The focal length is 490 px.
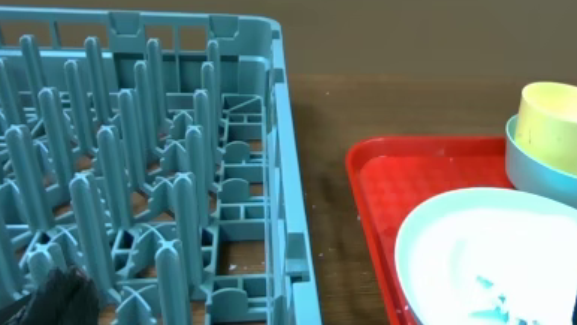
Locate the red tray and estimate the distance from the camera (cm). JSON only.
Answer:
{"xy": [372, 181], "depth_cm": 42.6}

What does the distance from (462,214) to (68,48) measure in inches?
15.80

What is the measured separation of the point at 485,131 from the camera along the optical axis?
51.2cm

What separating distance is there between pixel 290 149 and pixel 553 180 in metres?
0.227

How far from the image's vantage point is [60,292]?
90 mm

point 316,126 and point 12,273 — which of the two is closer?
point 12,273

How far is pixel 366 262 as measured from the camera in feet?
1.143

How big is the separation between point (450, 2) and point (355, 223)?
35.1cm

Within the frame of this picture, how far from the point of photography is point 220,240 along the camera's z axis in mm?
361

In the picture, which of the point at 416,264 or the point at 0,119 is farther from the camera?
the point at 0,119

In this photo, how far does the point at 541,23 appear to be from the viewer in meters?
0.600

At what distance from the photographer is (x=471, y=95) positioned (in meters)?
0.589

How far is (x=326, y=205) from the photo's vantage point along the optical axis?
1.314 feet

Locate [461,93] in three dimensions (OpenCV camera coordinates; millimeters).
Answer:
(219, -87, 592)

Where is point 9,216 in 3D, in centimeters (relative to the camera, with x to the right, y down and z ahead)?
(-19.5, 3.7, 36.4)

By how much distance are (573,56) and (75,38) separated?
2.036ft

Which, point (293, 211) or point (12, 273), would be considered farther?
point (12, 273)

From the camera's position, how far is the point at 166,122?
0.472 m
